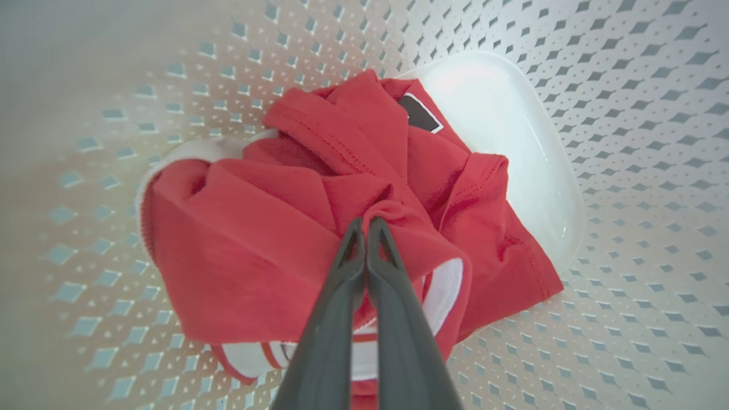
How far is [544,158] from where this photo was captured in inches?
8.77

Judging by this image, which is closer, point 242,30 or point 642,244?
point 242,30

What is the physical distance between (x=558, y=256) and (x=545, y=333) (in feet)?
0.213

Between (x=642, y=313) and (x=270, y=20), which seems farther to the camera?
(x=642, y=313)

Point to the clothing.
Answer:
(245,250)

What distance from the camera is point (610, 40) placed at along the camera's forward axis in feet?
0.506

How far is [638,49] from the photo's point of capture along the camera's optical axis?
146 mm

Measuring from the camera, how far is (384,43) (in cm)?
17.0

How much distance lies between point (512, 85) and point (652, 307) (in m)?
0.178

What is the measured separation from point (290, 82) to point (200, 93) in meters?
0.050

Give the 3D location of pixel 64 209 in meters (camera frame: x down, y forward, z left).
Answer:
(-0.003, 0.086, 0.100)

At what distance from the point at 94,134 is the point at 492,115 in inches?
9.75

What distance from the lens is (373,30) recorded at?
0.503 feet

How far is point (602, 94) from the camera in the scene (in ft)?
0.573

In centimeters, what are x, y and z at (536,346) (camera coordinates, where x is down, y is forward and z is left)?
(7.7, 16.4, -10.3)

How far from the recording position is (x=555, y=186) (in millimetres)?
219

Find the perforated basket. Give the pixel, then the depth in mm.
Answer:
(627, 114), 168 mm

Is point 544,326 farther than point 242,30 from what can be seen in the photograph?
Yes

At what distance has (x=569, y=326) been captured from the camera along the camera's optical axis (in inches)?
6.44
